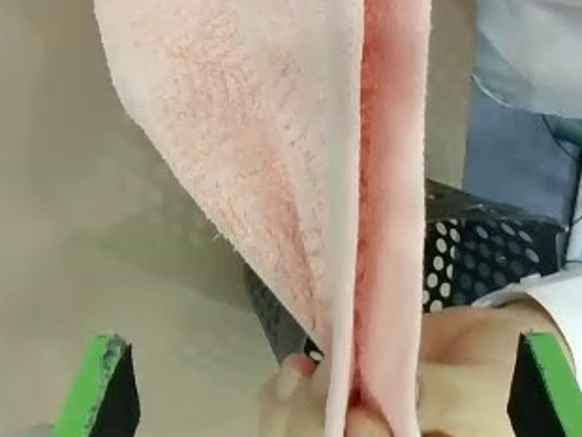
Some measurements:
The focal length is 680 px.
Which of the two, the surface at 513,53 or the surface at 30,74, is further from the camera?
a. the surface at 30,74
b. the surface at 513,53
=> b
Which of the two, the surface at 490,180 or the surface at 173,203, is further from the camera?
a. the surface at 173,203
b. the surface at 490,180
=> b
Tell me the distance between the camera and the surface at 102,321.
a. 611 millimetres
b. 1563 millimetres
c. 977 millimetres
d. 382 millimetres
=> a
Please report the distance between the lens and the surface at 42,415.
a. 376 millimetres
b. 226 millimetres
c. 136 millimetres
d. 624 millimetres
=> d
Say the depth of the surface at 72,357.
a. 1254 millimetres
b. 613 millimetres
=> b
